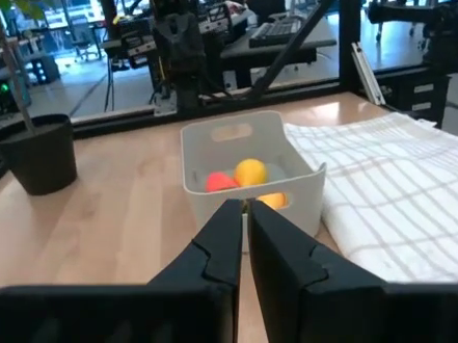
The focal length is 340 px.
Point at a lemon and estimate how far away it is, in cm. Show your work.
Pixel: (250, 175)
Opposite edges: (235, 173), (267, 173)
Size in pixels = 267 − 235 = 32 px
True size ≈ 3.9 cm
Distance from the camera = focal length × true size ÷ size in pixels = 340 × 3.9 ÷ 32 = 41.4 cm
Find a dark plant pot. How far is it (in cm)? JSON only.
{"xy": [36, 155], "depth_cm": 48.3}
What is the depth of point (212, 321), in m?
0.04
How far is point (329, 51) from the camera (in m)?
0.98
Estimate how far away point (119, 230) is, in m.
0.41
